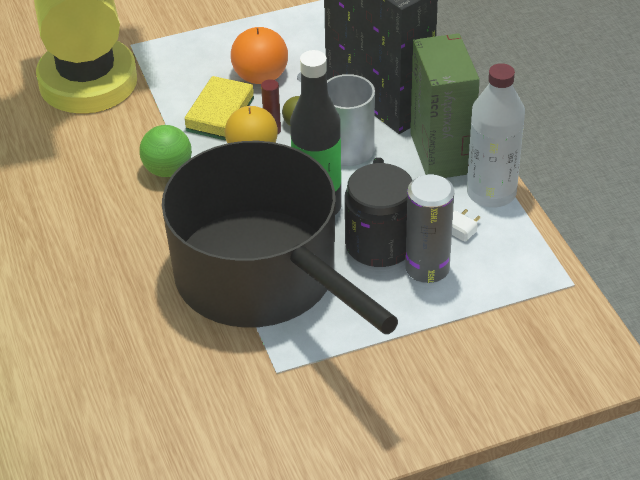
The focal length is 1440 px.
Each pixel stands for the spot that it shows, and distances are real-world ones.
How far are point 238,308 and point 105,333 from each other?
161mm

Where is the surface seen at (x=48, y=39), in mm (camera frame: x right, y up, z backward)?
(-351, 259, -1861)

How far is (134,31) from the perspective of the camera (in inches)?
81.80

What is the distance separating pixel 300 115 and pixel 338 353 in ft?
0.929

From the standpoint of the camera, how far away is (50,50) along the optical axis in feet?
6.148

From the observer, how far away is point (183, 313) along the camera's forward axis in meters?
1.690

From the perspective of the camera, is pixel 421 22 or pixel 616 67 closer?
pixel 421 22

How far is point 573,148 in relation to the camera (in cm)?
318.2

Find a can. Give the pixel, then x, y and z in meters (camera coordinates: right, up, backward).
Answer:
(429, 228), at (0.125, 0.013, -1.641)

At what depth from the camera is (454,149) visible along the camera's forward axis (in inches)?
71.16

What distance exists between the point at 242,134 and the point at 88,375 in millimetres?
389

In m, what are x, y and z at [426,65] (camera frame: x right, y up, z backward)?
(0.130, 0.213, -1.754)

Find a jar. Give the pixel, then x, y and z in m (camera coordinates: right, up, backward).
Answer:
(377,214), at (0.067, 0.030, -1.667)

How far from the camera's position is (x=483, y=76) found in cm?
336.6

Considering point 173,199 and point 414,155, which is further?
point 414,155

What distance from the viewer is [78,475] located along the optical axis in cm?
153.0

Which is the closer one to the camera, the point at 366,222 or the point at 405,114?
the point at 366,222

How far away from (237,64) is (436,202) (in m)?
0.453

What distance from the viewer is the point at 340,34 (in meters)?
1.899
